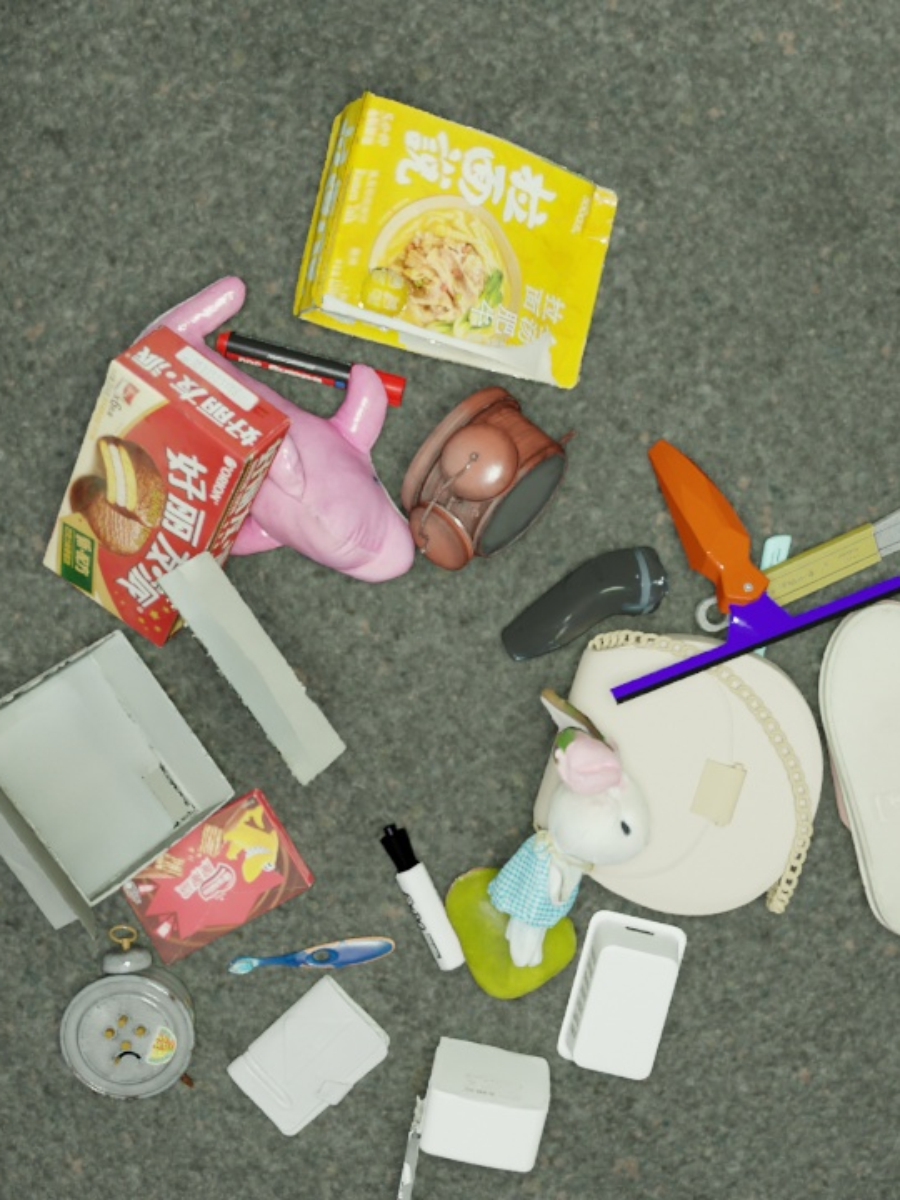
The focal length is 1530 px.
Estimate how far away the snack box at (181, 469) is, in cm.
110.1
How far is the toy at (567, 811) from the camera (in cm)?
112.3
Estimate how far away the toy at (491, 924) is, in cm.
122.5
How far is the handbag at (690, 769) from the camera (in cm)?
120.3
